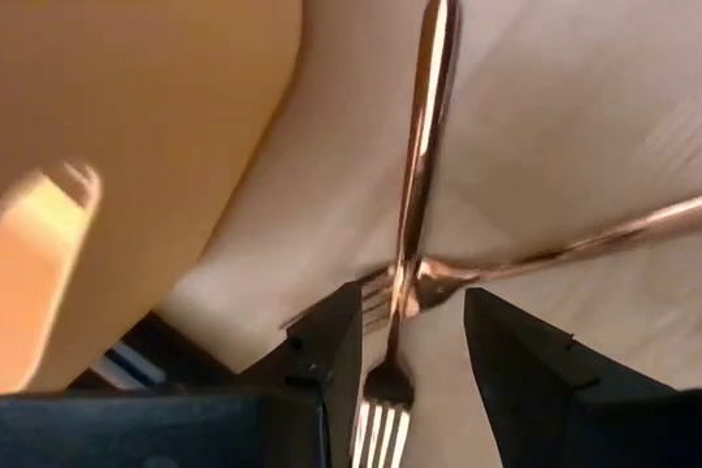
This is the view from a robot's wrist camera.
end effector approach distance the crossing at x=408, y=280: 4.5 cm.
